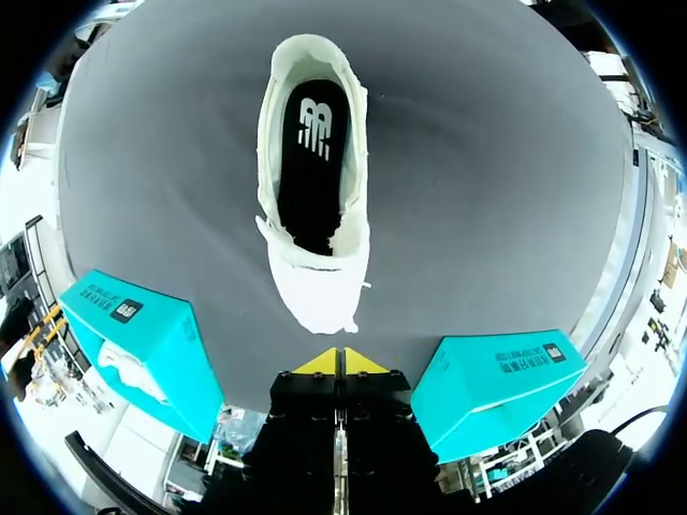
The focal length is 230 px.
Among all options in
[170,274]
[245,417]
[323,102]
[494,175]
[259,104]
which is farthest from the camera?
[245,417]

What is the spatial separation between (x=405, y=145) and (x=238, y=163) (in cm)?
18.7

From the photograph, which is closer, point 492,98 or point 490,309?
point 492,98

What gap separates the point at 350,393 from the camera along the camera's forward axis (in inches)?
2.66

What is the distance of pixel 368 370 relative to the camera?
0.087m

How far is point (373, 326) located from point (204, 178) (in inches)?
11.86

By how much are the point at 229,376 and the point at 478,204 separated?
521mm

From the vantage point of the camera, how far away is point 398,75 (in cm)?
17.9

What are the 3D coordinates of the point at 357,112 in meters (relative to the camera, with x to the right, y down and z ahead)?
(0.012, -0.108, 0.136)

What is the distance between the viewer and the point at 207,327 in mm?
326

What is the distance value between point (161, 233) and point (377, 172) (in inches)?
12.28

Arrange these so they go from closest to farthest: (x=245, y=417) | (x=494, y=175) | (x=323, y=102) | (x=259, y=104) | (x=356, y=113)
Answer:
1. (x=356, y=113)
2. (x=323, y=102)
3. (x=259, y=104)
4. (x=494, y=175)
5. (x=245, y=417)

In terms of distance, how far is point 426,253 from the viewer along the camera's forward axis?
26.6 cm

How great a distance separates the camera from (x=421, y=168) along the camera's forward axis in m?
0.225

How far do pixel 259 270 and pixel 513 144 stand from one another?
37.6 cm

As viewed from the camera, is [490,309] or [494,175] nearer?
[494,175]

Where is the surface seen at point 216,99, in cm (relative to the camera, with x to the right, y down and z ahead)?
(-15.0, -19.6, 18.7)

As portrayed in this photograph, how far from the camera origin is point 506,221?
0.802ft

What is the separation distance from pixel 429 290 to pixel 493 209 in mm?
139

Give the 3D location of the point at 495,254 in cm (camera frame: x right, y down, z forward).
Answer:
(21.4, -1.1, 26.5)

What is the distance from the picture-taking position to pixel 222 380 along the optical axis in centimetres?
39.0

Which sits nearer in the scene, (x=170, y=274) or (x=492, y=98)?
(x=492, y=98)

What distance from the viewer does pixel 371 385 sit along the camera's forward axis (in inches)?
2.80
